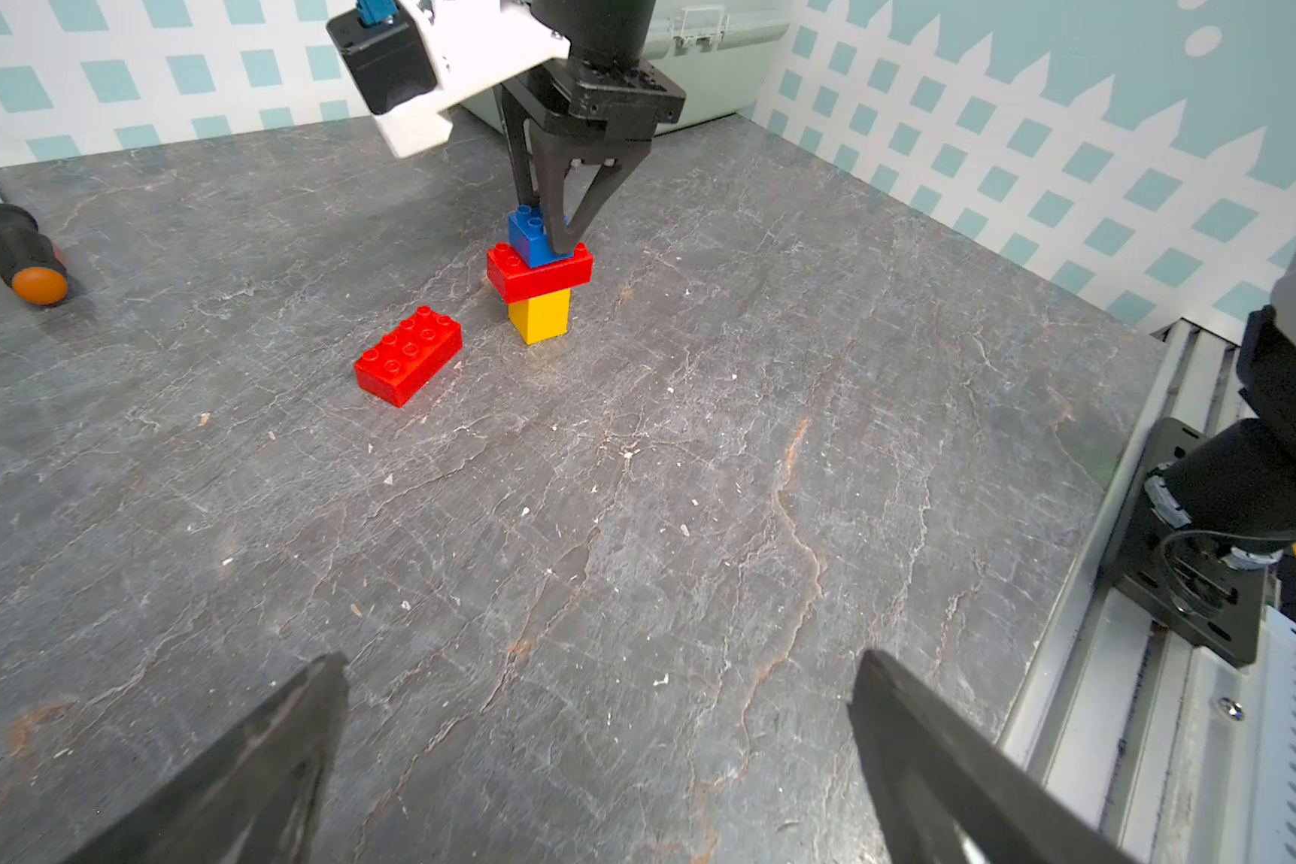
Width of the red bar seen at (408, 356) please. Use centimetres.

3.5 centimetres

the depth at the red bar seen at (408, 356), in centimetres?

30.6 centimetres

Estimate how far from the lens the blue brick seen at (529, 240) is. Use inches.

12.0 inches

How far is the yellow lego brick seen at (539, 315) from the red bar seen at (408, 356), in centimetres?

8.9 centimetres

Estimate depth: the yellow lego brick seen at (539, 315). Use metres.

0.344 metres

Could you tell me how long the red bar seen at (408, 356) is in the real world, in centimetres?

6.5 centimetres

